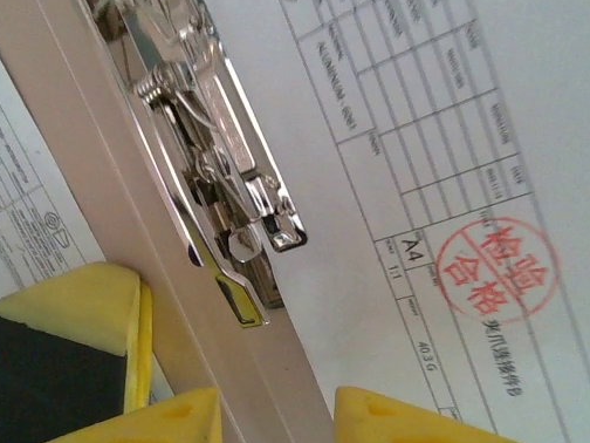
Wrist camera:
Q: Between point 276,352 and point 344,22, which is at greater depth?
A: When point 276,352 and point 344,22 are compared by camera distance, the farther is point 276,352.
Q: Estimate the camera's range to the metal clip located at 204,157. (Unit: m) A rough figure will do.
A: Along the camera's viewing axis, the metal clip located at 204,157 is 0.12 m out.
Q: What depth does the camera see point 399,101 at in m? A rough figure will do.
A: The camera depth at point 399,101 is 0.10 m.
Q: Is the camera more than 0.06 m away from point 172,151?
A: Yes.
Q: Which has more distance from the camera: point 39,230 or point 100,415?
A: Between point 100,415 and point 39,230, the one lying at greater depth is point 39,230.
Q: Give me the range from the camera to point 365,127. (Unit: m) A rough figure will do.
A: The camera's distance to point 365,127 comes out to 0.11 m.
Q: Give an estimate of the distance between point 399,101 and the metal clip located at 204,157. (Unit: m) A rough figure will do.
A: The direct distance between point 399,101 and the metal clip located at 204,157 works out to 0.05 m.
